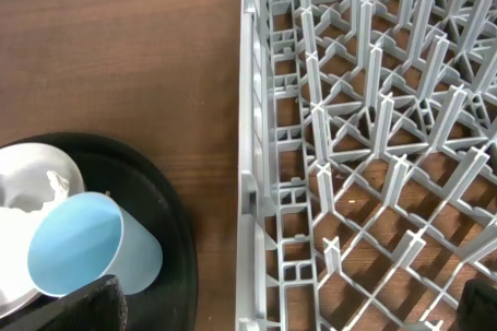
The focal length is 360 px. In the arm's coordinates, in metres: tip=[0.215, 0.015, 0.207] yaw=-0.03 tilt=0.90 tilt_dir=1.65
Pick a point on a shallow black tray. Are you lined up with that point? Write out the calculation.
Shallow black tray: pixel (119, 172)
Where the gripper would land if it went straight down: (326, 328)
Offset right in the image ≈ -0.216 m
Offset up in the image ≈ 0.155 m
Image right, in the arm's axes = (cos(yaw), sin(yaw)) = (cos(-0.03), sin(-0.03)) = (1.000, -0.030)
Image up, in the arm's axes = (-sin(yaw), cos(yaw)) = (0.030, 1.000)
Move = offset right · image right + offset up · image up = -0.216 · (1.000, -0.030) + 0.155 · (0.030, 1.000) = (-0.211, 0.161) m
Goal = tip + move = (0.215, 0.015) + (-0.211, 0.161) = (0.004, 0.176) m
Distance to move = √((-0.211)² + 0.161²) = 0.265 m
Lined up (within 0.02 m)? 0.265 ≥ 0.02, so no
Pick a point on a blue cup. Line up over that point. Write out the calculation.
Blue cup: pixel (92, 243)
Where the gripper would land if it went straight down: (326, 328)
Offset right in the image ≈ -0.198 m
Offset up in the image ≈ 0.067 m
Image right, in the arm's axes = (cos(yaw), sin(yaw)) = (cos(-0.03), sin(-0.03)) = (1.000, -0.030)
Image up, in the arm's axes = (-sin(yaw), cos(yaw)) = (0.030, 1.000)
Move = offset right · image right + offset up · image up = -0.198 · (1.000, -0.030) + 0.067 · (0.030, 1.000) = (-0.196, 0.073) m
Goal = tip + move = (0.215, 0.015) + (-0.196, 0.073) = (0.019, 0.088) m
Distance to move = √((-0.196)² + 0.073²) = 0.209 m
Lined up to begin with (within 0.02 m)? 0.209 ≥ 0.02, so no
